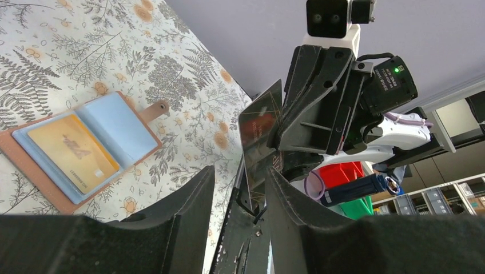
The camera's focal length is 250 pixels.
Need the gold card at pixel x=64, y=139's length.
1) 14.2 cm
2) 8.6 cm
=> 2) 8.6 cm
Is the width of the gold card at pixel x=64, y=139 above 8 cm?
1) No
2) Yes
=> 1) No
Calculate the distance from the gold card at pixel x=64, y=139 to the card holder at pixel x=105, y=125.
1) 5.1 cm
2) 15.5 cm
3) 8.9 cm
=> 1) 5.1 cm
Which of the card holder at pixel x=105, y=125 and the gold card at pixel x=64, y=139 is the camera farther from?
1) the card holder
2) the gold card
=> 1) the card holder
